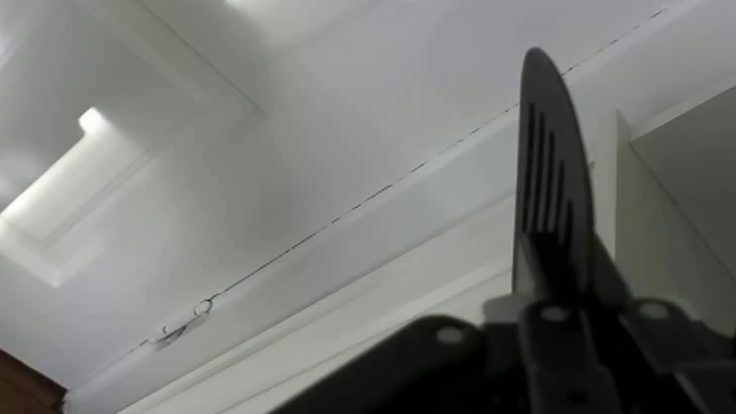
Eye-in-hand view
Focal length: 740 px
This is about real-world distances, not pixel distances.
**Question:** If I drew a straight line from point x=178, y=52 to point x=87, y=211, how long would it be?
**Answer:** Around 8.8 inches, point to point.

**Question:** Could you work out the distance between point x=242, y=228 and point x=216, y=208?
**Answer:** Somewhere around 1.2 inches.

**Question:** Give the depth of point x=178, y=52 relative to the camera.
**Answer:** Roughly 23.5 inches from the viewpoint.

**Question:** Tell me: point x=242, y=228 or point x=405, y=56, which is nearer the camera?
**Answer:** Closer: point x=405, y=56

**Question:** Estimate how far from the lens point x=235, y=264 is.
**Answer:** Maybe 29.5 inches.

**Question:** What's the distance from my viewpoint to point x=302, y=123?
**Answer:** Approximately 24.3 inches.

**Question:** What is the depth value of point x=216, y=208?
**Answer:** 27.6 inches, roughly.

